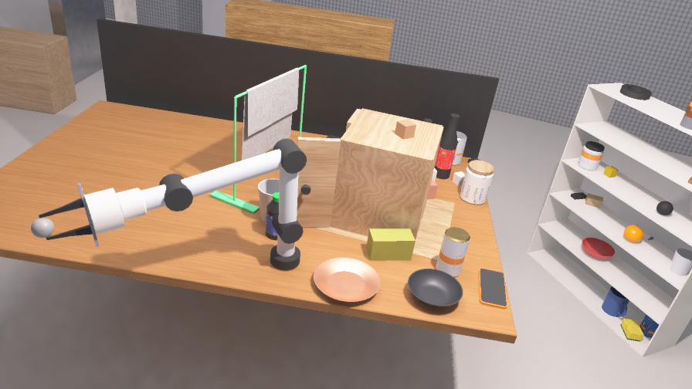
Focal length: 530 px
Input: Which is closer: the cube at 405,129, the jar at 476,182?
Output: cube
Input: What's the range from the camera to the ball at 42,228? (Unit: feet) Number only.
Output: 3.3
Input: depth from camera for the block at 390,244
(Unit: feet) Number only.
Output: 4.6
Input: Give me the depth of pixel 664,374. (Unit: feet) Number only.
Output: 6.9
